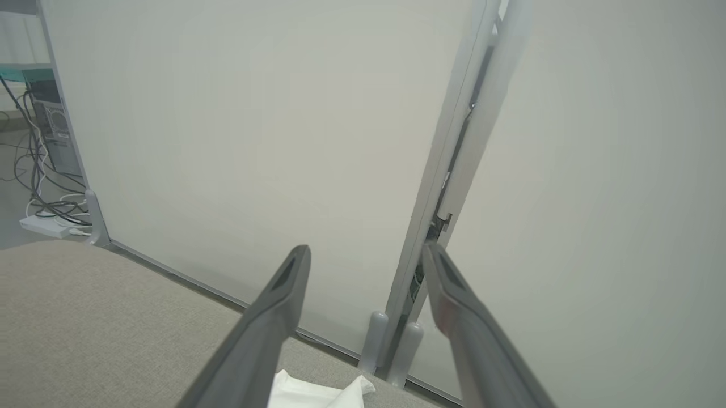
Prompt: Along the viewing direction, how far away is the spot at pixel <139, 161> (inches)? A rough figure will do. Number only.
Response: 25

Prompt: How far from the camera would you say the spot at pixel <370, 232> is (inches)? A rough figure will do. Number only.
Response: 20

Prompt: Length of the straight line joining the spot at pixel <121, 185> and the spot at pixel <87, 147> (inches)? A rough figure will do. Number only.
Response: 5

Prompt: please estimate depth for the spot at pixel <87, 147>
In inches, please. A rough figure will do. Number only.
Response: 27

Prompt: camera to the spot at pixel <417, 370> distance pls
In inches, please. A rough figure will do. Number only.
Response: 23

Prompt: Please tell me the depth of the spot at pixel <132, 294> as seen from the camera. In inches, please. A rough figure will do. Number only.
Response: 15

Prompt: Tell which is farther away: the spot at pixel <121, 185> or the spot at pixel <418, 15>.
Response: spot at pixel <121, 185>

